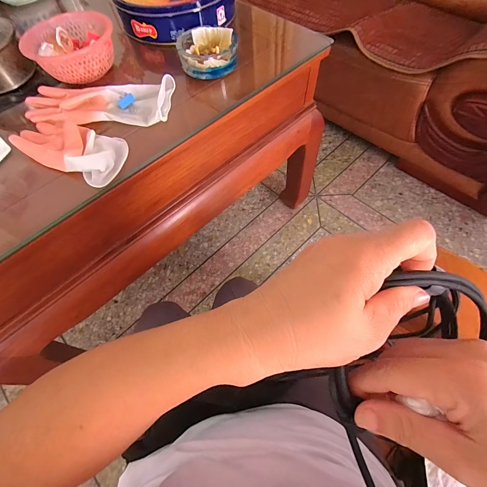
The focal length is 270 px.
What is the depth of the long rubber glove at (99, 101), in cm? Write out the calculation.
Opposite edges: (25, 113), (171, 99)
Actual size ≈ 28.7 cm
Size in pixels = √((171 − 25)² + (113 − 99)²) = 147 px
Depth = focal length × actual size / size in pixels = 270 × 28.7 / 147 = 52.7 cm
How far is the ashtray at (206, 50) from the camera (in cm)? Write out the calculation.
Opposite edges: (176, 48), (237, 48)
Actual size ≈ 13.1 cm
Size in pixels = 237 − 176 = 61 px
Depth = focal length × actual size / size in pixels = 270 × 13.1 / 61 = 58.0 cm
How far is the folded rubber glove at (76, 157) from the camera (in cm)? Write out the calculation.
Opposite edges: (9, 136), (112, 180)
Actual size ≈ 19.3 cm
Size in pixels = √((112 − 9)² + (180 − 136)²) = 112 px
Depth = focal length × actual size / size in pixels = 270 × 19.3 / 112 = 46.5 cm
